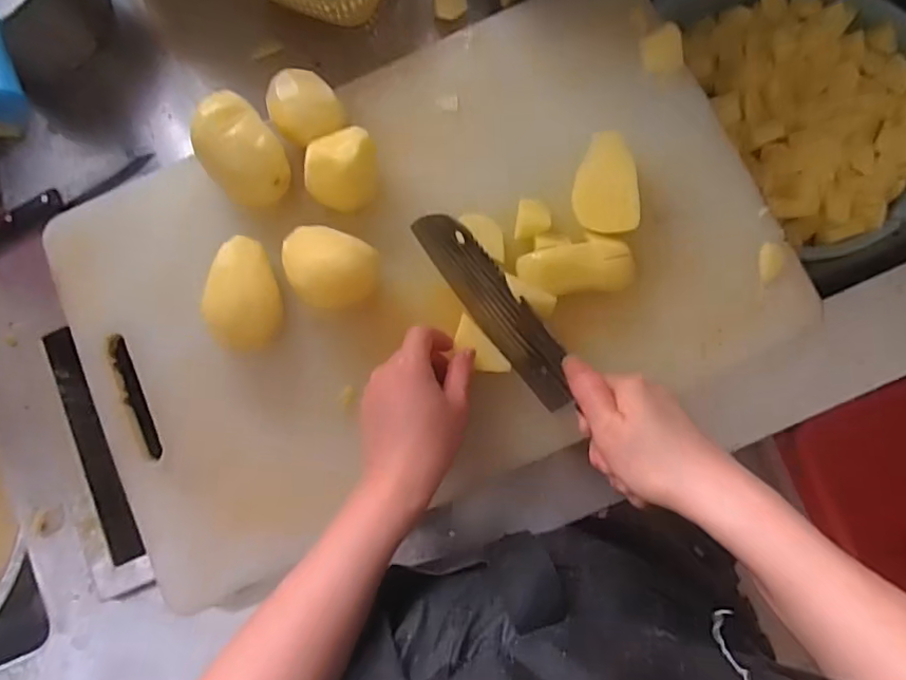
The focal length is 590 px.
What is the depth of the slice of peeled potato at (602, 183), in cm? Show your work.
Endpoints: (600, 132), (609, 235)
Physical size ≈ 7.8 cm
Size in the image = √((609 − 600)² + (235 − 132)²) = 103 px
Depth = focal length × physical size ÷ size in the image = 590 × 7.8 ÷ 103 = 44.7 cm
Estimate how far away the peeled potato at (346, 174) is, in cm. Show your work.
Endpoints: (347, 126), (347, 213)
Physical size ≈ 6.6 cm
Size in the image = 213 − 126 = 87 px
Depth = focal length × physical size ÷ size in the image = 590 × 6.6 ÷ 87 = 44.8 cm
